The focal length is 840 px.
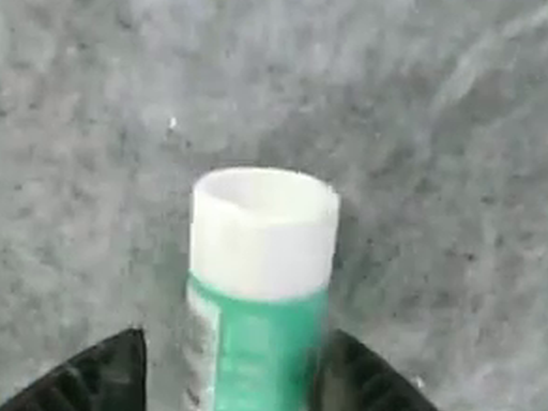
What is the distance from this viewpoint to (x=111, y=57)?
11.9 cm

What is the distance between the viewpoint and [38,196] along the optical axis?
0.126 m

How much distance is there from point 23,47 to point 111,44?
13mm

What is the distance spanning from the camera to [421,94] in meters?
0.122

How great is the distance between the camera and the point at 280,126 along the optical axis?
0.405 ft

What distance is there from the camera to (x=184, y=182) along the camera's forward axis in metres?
0.126

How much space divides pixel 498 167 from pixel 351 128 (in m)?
0.022

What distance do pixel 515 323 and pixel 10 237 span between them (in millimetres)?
80

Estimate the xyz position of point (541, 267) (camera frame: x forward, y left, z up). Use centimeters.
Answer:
(13.3, -4.1, -1.0)

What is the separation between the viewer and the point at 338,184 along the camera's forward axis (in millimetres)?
127

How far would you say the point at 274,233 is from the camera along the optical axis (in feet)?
0.352

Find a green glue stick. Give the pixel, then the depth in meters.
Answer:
(256, 338), 0.113 meters

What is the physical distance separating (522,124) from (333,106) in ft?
0.090

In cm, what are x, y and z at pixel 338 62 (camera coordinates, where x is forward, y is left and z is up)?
(12.0, -0.9, 2.0)

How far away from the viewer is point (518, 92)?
0.403 ft
